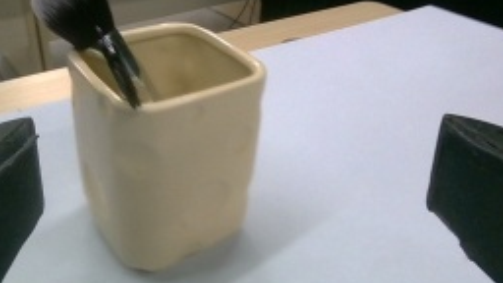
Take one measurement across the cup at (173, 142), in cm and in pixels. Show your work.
True size ≈ 13.0 cm
Endpoints: (161, 24), (186, 255)
Size in pixels = √((186 − 161)² + (255 − 24)²) = 232 px
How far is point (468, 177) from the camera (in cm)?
8.3
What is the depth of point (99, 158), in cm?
20.5
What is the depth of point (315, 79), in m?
0.432
